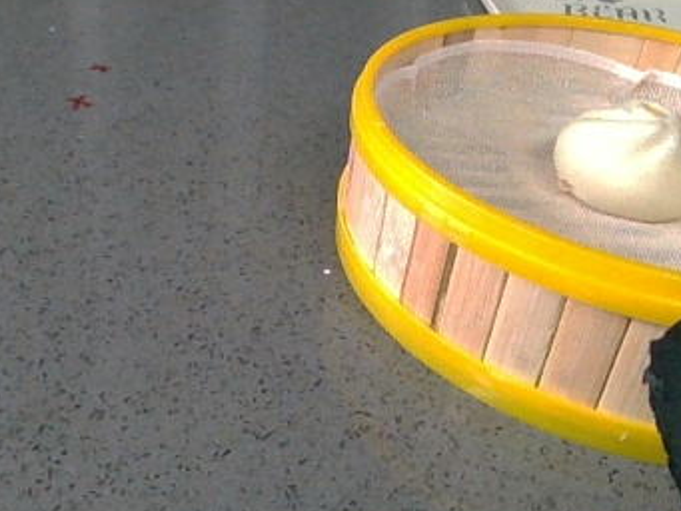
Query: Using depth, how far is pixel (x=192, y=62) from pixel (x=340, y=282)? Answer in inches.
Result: Around 8.8 inches.
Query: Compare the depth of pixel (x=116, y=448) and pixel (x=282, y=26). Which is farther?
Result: Pixel (x=282, y=26), by depth.
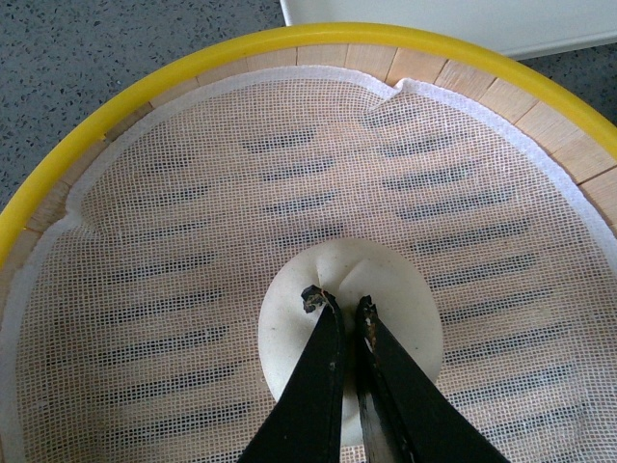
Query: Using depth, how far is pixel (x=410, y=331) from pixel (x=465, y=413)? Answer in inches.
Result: Around 2.2 inches.
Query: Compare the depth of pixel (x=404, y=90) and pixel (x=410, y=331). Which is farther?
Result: Pixel (x=404, y=90), by depth.
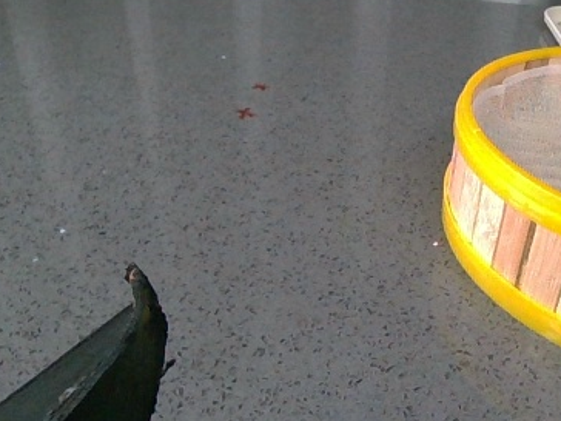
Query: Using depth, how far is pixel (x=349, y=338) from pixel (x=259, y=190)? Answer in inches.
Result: Around 4.9 inches.
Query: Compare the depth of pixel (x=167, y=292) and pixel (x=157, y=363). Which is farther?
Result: Pixel (x=167, y=292), by depth.
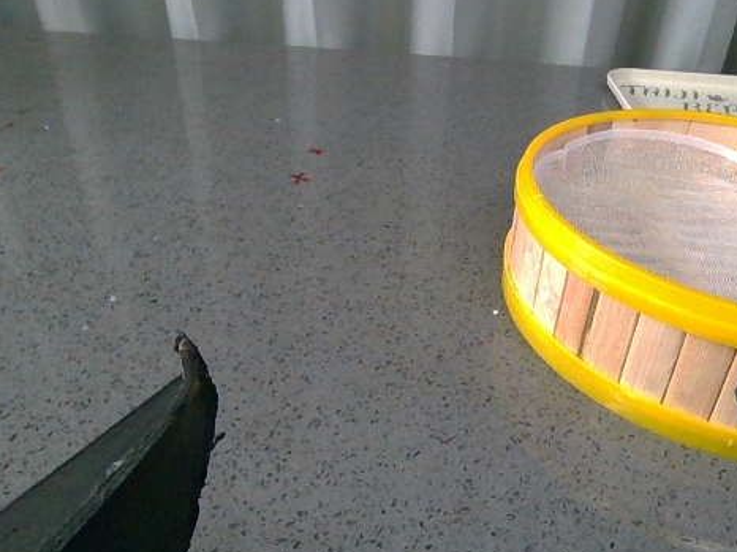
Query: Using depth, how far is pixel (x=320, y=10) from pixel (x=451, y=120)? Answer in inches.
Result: Around 9.8 inches.
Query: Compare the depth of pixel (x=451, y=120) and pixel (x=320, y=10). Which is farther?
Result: Pixel (x=320, y=10), by depth.
